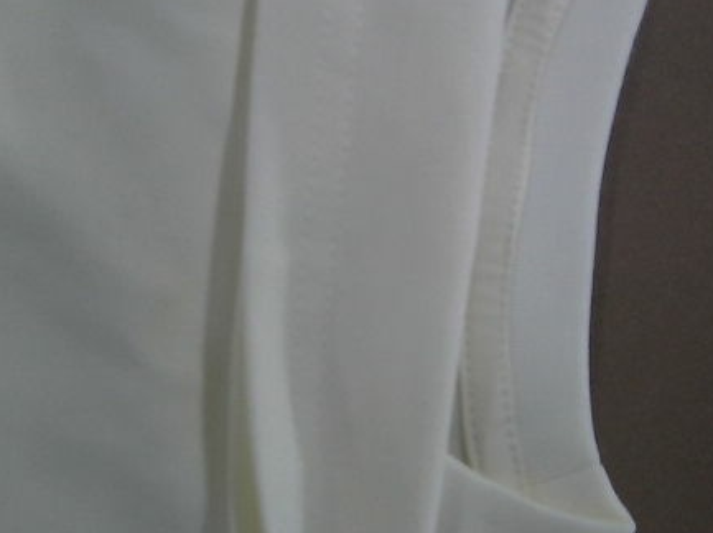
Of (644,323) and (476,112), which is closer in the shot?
(476,112)

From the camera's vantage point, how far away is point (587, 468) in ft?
0.524

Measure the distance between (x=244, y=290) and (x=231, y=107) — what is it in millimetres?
34

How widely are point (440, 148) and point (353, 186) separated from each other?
0.019m

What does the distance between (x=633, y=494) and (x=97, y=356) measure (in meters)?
0.116

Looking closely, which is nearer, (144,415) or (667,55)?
(144,415)

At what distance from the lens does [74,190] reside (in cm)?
13.6

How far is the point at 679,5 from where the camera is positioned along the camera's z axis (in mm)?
175

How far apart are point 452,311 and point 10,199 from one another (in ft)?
0.273

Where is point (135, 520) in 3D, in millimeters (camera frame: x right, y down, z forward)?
(-41, 47, 141)

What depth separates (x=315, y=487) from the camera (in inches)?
5.76

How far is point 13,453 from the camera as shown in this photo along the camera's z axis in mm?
137

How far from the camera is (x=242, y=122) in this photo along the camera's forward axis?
0.144 meters

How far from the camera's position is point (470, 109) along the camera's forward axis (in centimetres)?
14.8

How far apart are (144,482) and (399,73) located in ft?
0.300

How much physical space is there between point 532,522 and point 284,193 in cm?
8.4

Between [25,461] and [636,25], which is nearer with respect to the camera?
[25,461]

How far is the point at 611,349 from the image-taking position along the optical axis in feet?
0.546

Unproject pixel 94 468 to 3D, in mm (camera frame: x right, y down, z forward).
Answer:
(-48, 37, 139)

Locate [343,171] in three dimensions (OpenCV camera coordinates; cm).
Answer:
(-0.3, -1.8, 14.7)

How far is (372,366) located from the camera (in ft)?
0.482
